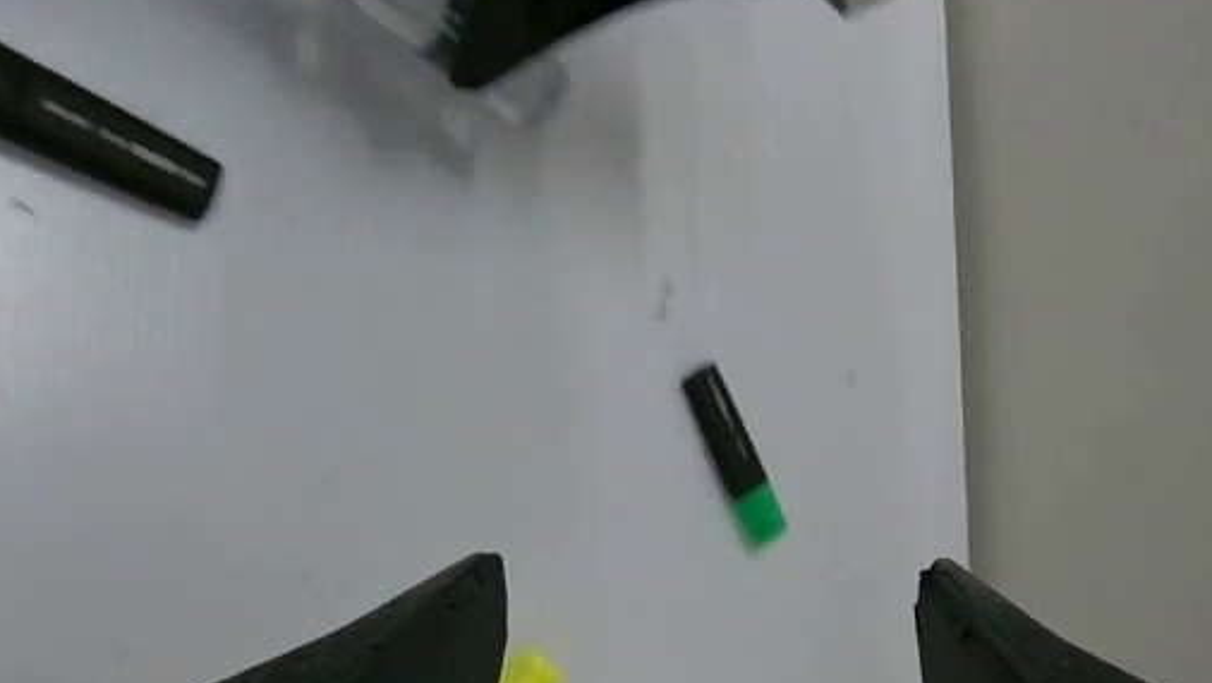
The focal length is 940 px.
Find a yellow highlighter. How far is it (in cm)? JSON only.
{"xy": [528, 681], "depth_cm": 40.5}
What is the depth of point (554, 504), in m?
0.44
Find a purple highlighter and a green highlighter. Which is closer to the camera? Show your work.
Purple highlighter: pixel (13, 99), depth ≈ 28.1 cm
Green highlighter: pixel (736, 463), depth ≈ 51.0 cm
Comparison: 28.1 < 51.0
Answer: purple highlighter
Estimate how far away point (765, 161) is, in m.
0.56
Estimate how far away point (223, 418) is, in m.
0.33
